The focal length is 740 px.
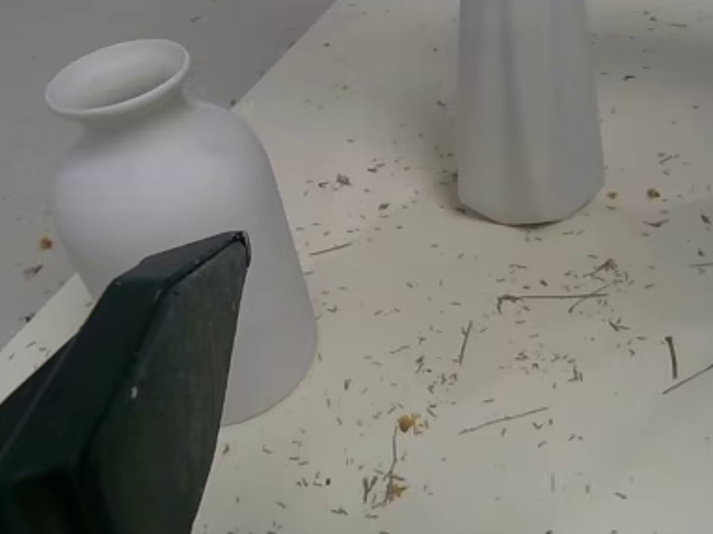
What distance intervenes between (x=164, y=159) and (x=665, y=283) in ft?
0.68

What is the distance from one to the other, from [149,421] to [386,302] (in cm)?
25.2

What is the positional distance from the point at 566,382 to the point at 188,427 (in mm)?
219

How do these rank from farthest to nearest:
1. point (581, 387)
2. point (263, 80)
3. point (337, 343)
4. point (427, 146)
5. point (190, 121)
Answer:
point (263, 80), point (427, 146), point (337, 343), point (581, 387), point (190, 121)

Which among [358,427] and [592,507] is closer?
[592,507]

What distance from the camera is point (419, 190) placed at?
1.235ft

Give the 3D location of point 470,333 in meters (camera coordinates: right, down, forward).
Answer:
(0.047, 0.028, 0.302)

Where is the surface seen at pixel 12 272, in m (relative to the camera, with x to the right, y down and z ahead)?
(-0.171, 0.002, 0.379)

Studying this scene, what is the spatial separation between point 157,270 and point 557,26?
24.1 cm

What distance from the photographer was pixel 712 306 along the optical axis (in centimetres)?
29.0

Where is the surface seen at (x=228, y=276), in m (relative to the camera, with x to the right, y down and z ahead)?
(-0.016, 0.001, 0.097)

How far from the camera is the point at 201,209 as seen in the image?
0.23 meters

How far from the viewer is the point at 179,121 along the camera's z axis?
23.1 centimetres

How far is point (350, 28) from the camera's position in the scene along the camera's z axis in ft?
1.73

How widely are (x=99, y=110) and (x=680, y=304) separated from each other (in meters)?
0.23

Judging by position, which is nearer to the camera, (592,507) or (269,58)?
(592,507)

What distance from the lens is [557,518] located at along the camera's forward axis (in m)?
0.24

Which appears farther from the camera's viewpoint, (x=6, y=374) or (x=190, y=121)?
(x=6, y=374)

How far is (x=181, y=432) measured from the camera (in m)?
0.08

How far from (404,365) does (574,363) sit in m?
0.07

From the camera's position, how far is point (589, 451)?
0.26 metres

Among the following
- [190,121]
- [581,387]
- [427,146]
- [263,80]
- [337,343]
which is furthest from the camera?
[263,80]

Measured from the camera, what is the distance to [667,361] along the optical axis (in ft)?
0.90
